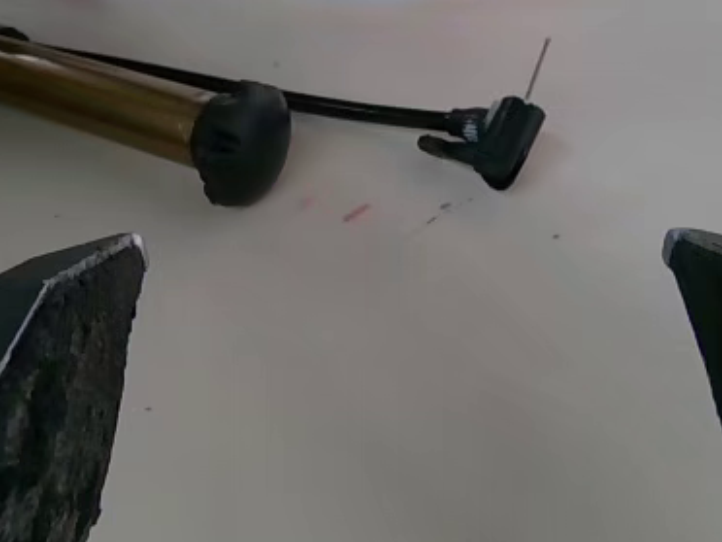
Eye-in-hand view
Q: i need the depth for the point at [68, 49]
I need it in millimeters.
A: That's 357 millimeters.
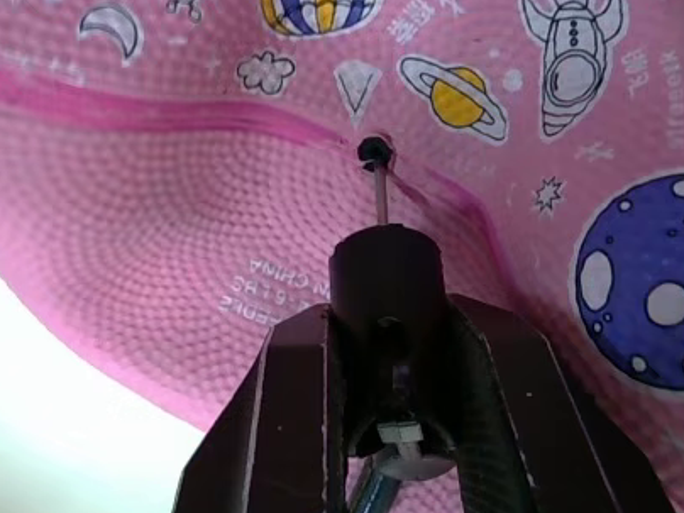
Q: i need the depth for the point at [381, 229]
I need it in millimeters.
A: That's 96 millimeters.
